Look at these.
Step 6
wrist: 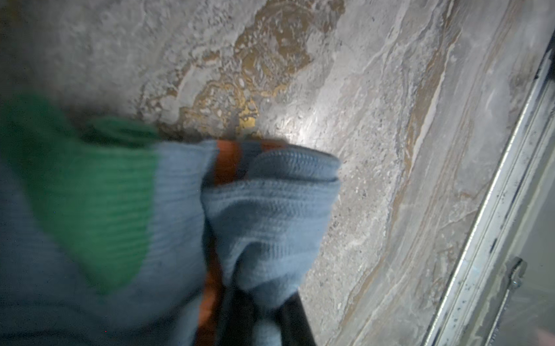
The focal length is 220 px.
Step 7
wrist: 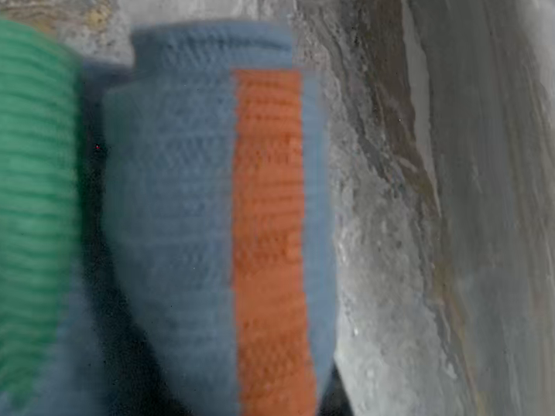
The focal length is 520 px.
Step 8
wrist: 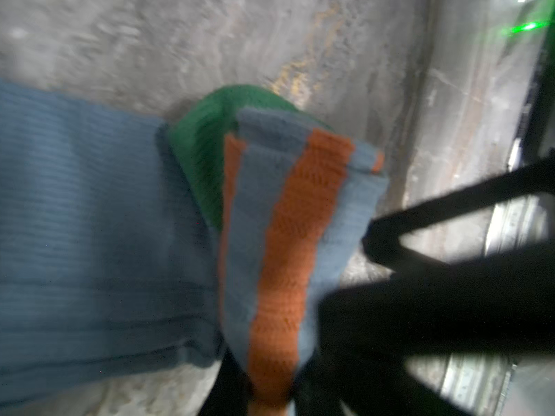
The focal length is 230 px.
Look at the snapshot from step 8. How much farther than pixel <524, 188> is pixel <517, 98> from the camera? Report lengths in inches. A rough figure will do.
3
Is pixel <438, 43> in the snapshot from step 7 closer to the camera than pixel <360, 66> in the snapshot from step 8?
no
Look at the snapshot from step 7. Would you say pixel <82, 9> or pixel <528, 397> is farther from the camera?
pixel <528, 397>
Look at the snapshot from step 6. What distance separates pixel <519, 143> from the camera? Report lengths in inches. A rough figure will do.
7
